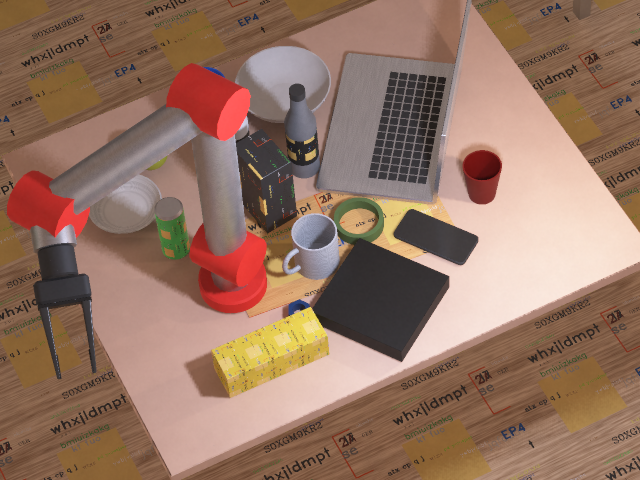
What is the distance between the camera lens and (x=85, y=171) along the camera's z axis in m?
3.686

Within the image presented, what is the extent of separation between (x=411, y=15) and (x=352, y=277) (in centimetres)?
67.4

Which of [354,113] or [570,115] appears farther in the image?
[570,115]

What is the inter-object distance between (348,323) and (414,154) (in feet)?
1.371

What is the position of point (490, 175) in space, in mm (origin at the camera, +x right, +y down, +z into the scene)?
(322, -122, 4171)

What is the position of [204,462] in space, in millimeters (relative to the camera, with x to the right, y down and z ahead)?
(-203, 391, 3885)

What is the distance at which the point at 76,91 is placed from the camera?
5.530m

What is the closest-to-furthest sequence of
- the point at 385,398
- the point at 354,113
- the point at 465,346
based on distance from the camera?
the point at 465,346, the point at 354,113, the point at 385,398

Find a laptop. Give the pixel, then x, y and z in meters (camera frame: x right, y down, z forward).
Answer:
[391, 126], at (0.138, -0.219, 4.271)

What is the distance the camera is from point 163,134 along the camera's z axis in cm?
364.7

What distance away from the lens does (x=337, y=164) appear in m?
4.226

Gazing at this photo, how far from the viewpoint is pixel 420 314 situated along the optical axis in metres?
3.988

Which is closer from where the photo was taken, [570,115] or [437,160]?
[437,160]

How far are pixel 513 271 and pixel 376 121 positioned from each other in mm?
431

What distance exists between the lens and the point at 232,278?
155.82 inches

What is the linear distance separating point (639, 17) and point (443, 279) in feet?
5.782

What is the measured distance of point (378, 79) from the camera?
14.246 feet

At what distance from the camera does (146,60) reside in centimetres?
557.6
